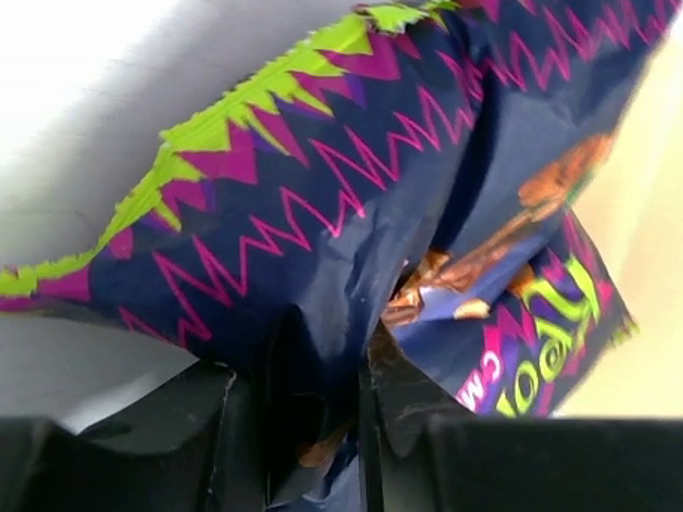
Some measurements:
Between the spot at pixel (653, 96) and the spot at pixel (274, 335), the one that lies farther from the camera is the spot at pixel (653, 96).
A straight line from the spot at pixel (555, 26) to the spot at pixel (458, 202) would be 4.5cm long.
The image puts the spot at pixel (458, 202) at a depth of 13.5cm.
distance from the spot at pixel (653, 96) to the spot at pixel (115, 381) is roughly 30.8cm
